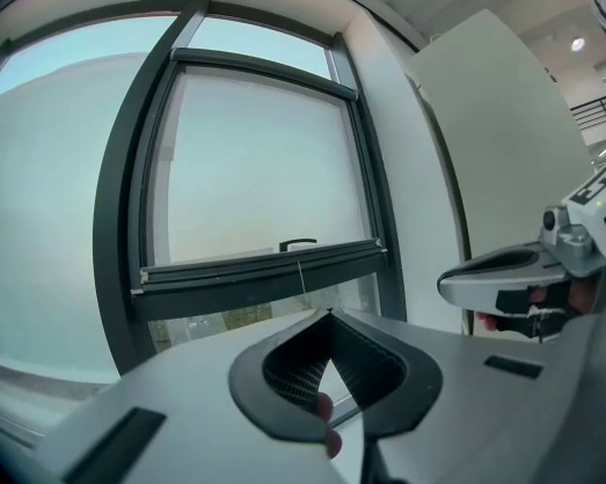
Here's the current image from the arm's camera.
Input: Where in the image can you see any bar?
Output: (263, 271)
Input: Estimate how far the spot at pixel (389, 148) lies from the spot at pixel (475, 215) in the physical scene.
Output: 44.3 centimeters
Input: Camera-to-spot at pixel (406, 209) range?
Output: 61.3 centimeters
